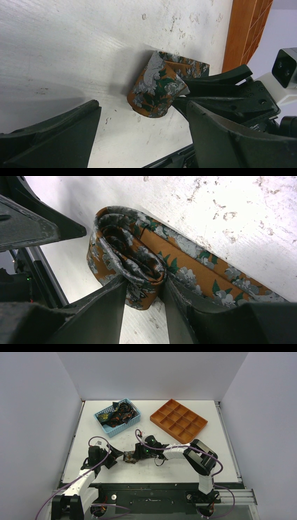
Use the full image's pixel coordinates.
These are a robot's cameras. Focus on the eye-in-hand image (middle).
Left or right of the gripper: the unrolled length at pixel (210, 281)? right
